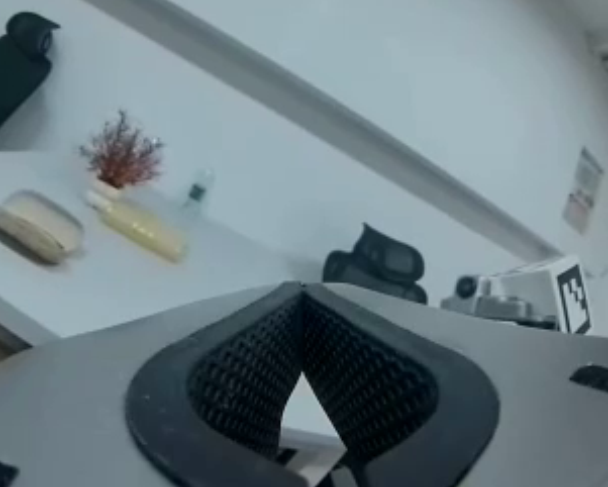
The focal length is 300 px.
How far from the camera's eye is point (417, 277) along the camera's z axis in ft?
4.185

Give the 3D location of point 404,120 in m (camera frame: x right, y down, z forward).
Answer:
(0.470, -0.537, 1.271)

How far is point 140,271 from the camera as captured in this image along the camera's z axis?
0.643 metres

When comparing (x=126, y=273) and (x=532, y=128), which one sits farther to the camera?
(x=532, y=128)

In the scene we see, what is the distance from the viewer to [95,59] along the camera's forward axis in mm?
992

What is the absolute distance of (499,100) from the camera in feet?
4.507

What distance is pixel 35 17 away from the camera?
2.588 feet

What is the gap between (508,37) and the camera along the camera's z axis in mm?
1277

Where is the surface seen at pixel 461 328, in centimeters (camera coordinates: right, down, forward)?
(4.6, 2.7, 8.9)

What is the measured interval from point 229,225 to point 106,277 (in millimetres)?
833

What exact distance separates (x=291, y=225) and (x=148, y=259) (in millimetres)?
795

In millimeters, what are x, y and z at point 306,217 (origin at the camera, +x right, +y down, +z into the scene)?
(10, -119, 1431)

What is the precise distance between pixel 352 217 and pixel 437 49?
931 millimetres

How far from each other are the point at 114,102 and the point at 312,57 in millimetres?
889

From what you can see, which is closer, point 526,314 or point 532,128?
point 526,314

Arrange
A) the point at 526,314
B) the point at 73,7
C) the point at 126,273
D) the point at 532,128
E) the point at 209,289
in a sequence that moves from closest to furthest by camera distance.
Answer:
the point at 526,314 < the point at 126,273 < the point at 209,289 < the point at 73,7 < the point at 532,128

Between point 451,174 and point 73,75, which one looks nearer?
point 73,75

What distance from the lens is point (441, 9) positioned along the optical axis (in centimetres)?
113.8

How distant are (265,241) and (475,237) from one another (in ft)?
4.003

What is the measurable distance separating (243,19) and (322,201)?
88.3 centimetres

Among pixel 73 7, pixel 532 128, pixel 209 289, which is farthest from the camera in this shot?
pixel 532 128

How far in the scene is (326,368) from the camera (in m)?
0.107

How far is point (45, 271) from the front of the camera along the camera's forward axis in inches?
17.15
